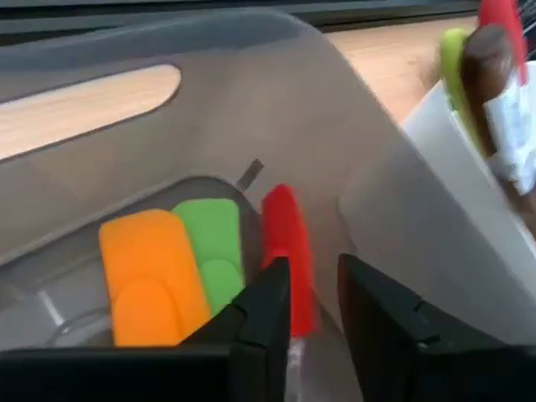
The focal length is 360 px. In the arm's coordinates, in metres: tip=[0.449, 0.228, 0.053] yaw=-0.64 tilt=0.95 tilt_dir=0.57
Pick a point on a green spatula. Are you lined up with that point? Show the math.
Green spatula: at (213, 251)
Going straight down, the gripper lands at: (245, 305)
Error right in the image ≈ -0.021 m
Error up in the image ≈ 0.013 m
Image right, in the arm's axes = (cos(yaw), sin(yaw)) = (cos(-0.64), sin(-0.64)) = (0.802, -0.597)
Image up, in the arm's axes = (-sin(yaw), cos(yaw)) = (0.597, 0.802)
Move = error right × image right + error up × image up = -0.021 × (0.802, -0.597) + 0.013 × (0.597, 0.802) = (-0.009, 0.023) m
New position = tip + move = (0.449, 0.228) + (-0.009, 0.023) = (0.440, 0.251) m
Length of the move = √((-0.009)² + 0.023²) = 0.025 m
Lined up (within 0.02 m)? 0.025 ≥ 0.02, so no
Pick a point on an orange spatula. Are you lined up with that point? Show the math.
Orange spatula: at (145, 274)
Going straight down, the gripper lands at: (245, 305)
Error right in the image ≈ -0.043 m
Error up in the image ≈ 0.002 m
Image right, in the arm's axes = (cos(yaw), sin(yaw)) = (cos(-0.64), sin(-0.64)) = (0.802, -0.597)
Image up, in the arm's axes = (-sin(yaw), cos(yaw)) = (0.597, 0.802)
Move = error right × image right + error up × image up = -0.043 × (0.802, -0.597) + 0.002 × (0.597, 0.802) = (-0.033, 0.027) m
New position = tip + move = (0.449, 0.228) + (-0.033, 0.027) = (0.416, 0.255) m
Length of the move = √((-0.033)² + 0.027²) = 0.043 m
Lined up (within 0.02 m)? 0.043 ≥ 0.02, so no
